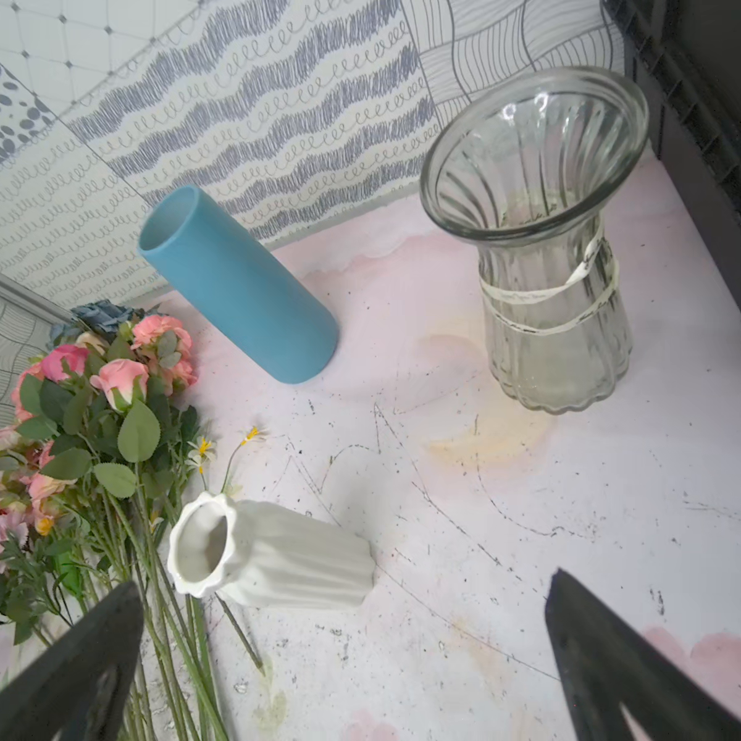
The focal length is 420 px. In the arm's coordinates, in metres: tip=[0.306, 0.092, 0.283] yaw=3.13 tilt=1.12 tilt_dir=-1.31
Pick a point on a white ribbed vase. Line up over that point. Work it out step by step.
White ribbed vase: at (253, 551)
Where the gripper would land: (521, 640)
Error right in the picture ≈ -0.112 m
Error up in the picture ≈ 0.036 m
Picture right, in the arm's axes = (cos(yaw), sin(yaw)) = (cos(3.13), sin(3.13)) = (-1.000, 0.012)
Picture up, in the arm's axes = (-sin(yaw), cos(yaw)) = (-0.012, -1.000)
Move = error right * picture right + error up * picture up = -0.112 * (-1.000, 0.012) + 0.036 * (-0.012, -1.000) = (0.112, -0.037) m
Target = tip + move = (0.306, 0.092) + (0.112, -0.037) = (0.418, 0.055) m
Length of the move = sqrt(0.112^2 + (-0.037)^2) = 0.118 m
Lined up already (within 0.02 m)? 0.118 >= 0.02, so no
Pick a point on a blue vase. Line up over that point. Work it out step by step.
Blue vase: at (207, 255)
Where the gripper would land: (521, 640)
Error right in the picture ≈ -0.162 m
Error up in the picture ≈ 0.245 m
Picture right, in the arm's axes = (cos(yaw), sin(yaw)) = (cos(3.13), sin(3.13)) = (-1.000, 0.012)
Picture up, in the arm's axes = (-sin(yaw), cos(yaw)) = (-0.012, -1.000)
Move = error right * picture right + error up * picture up = -0.162 * (-1.000, 0.012) + 0.245 * (-0.012, -1.000) = (0.159, -0.247) m
Target = tip + move = (0.306, 0.092) + (0.159, -0.247) = (0.465, -0.155) m
Length of the move = sqrt(0.159^2 + (-0.247)^2) = 0.294 m
Lined up already (within 0.02 m)? 0.294 >= 0.02, so no
